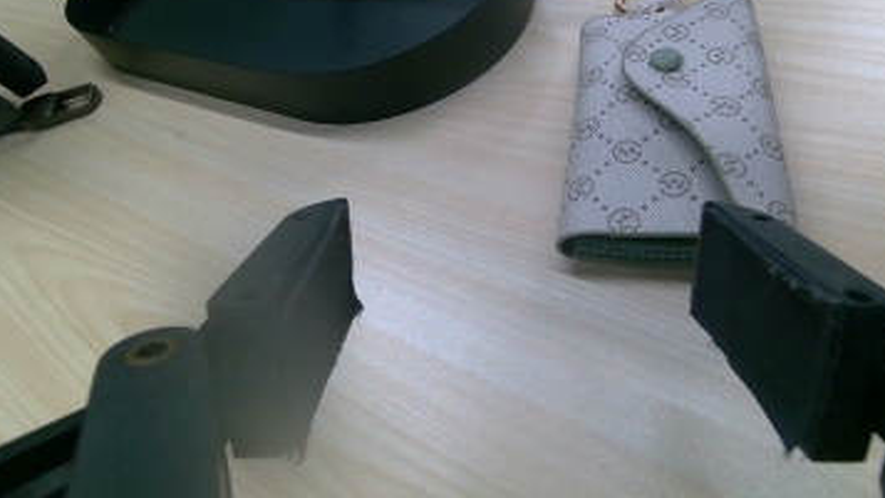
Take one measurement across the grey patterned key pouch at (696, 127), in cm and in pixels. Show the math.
Actual span ≈ 6.1 cm
Edges: (572, 152), (774, 112)
Apparent span = √((774 − 572)² + (152 − 112)²) = 206 px
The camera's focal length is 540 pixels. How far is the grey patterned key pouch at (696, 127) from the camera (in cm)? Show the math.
Depth = focal length × actual span ÷ apparent span = 540 × 6.1 ÷ 206 = 16.0 cm
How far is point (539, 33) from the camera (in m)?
0.245
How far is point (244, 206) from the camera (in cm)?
22.1
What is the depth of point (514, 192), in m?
0.194
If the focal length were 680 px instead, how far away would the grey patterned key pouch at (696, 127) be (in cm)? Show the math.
Depth = focal length × actual span ÷ apparent span = 680 × 6.1 ÷ 206 = 20.1 cm
